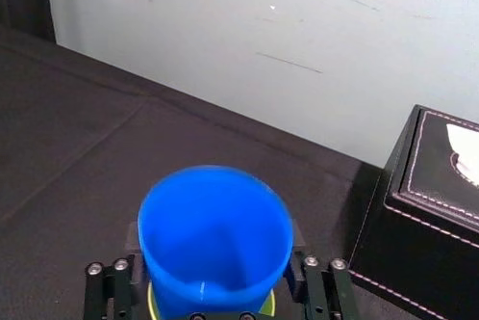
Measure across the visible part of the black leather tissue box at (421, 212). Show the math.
Actual span: about 16.1 cm
Edges: (421, 106), (421, 317)
Span in the image = 317 - 106 = 211 px
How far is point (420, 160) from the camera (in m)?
0.261
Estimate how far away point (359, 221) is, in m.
0.337
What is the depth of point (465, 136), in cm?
25.6
